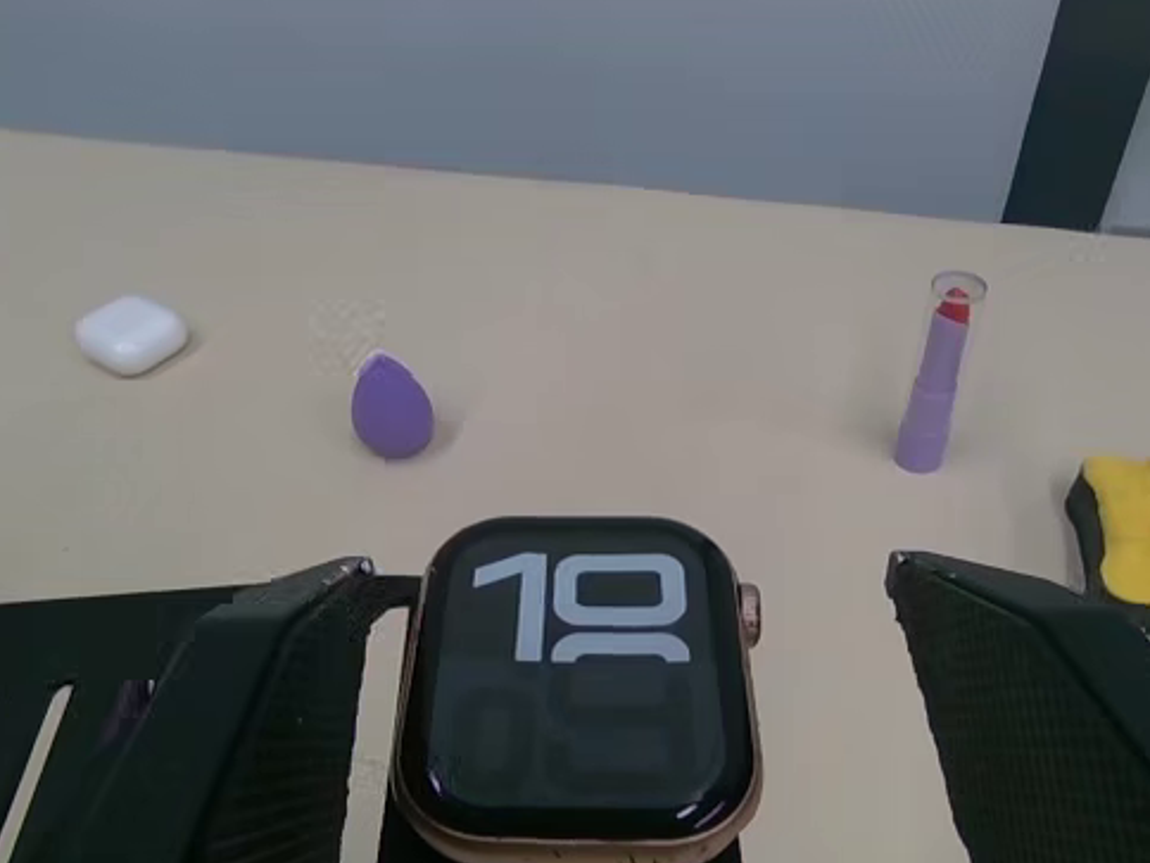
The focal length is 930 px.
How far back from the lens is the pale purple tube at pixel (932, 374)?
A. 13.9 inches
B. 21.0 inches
A. 13.9 inches

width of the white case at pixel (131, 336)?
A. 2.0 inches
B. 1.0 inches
A. 2.0 inches

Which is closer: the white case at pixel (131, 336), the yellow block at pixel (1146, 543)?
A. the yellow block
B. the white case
A. the yellow block

